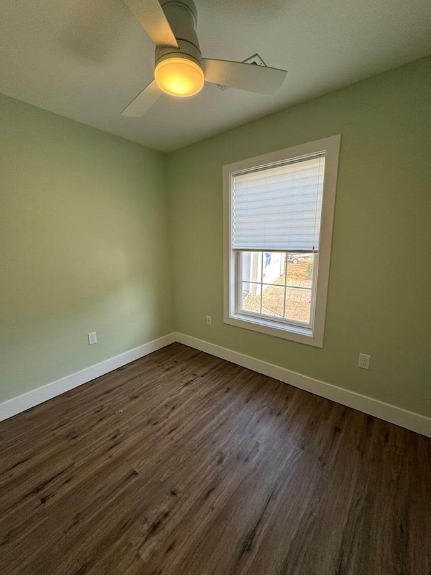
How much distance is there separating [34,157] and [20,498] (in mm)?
2327

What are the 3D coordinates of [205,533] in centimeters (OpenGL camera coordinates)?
(-5, -120, -111)

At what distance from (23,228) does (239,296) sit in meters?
2.06

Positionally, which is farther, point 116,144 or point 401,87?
point 116,144

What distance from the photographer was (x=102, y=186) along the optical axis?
228cm

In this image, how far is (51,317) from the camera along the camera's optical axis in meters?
2.05

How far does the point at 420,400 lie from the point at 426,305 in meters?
0.69

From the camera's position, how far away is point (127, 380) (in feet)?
7.74

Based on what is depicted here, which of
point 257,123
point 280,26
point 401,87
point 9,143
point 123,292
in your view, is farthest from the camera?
point 123,292

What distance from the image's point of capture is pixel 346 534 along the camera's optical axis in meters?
1.10

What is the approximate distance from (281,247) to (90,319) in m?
2.04

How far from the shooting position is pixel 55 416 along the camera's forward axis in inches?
73.9

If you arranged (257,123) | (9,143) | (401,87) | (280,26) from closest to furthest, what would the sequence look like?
(280,26), (401,87), (9,143), (257,123)

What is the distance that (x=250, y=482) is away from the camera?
1.34m

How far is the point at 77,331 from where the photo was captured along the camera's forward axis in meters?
2.24

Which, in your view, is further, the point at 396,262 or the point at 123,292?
the point at 123,292

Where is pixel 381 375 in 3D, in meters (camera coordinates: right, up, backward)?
(1.27, -0.68, -1.75)

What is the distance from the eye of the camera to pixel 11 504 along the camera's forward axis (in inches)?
49.0

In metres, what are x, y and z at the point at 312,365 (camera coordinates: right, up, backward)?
(0.88, -0.71, -2.08)

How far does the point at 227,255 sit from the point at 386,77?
173 cm

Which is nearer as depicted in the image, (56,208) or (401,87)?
(401,87)

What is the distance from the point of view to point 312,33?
121 cm

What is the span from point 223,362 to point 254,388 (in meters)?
0.56
